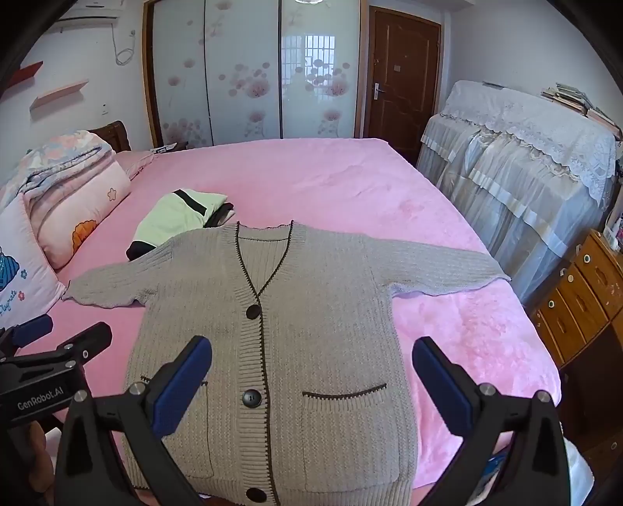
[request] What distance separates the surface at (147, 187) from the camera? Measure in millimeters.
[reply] 988 mm
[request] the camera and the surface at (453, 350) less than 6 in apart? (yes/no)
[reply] no
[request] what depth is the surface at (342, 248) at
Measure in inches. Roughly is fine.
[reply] 23 in
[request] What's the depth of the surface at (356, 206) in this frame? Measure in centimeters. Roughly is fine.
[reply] 75 cm
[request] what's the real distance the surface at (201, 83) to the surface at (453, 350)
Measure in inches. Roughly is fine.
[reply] 103 in
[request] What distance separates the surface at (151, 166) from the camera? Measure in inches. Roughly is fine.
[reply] 50 in
